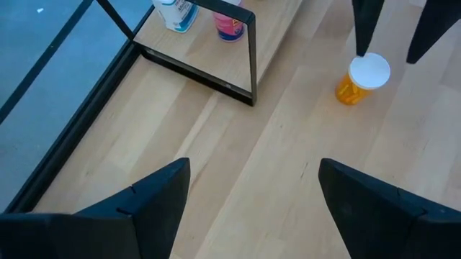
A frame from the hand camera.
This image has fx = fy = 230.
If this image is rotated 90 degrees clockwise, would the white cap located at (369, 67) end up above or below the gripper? below
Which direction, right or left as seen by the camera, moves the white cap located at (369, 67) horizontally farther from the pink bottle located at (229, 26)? right
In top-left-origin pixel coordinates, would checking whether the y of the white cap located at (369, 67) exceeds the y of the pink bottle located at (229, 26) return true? yes
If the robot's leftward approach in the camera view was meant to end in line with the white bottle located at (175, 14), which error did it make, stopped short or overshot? stopped short
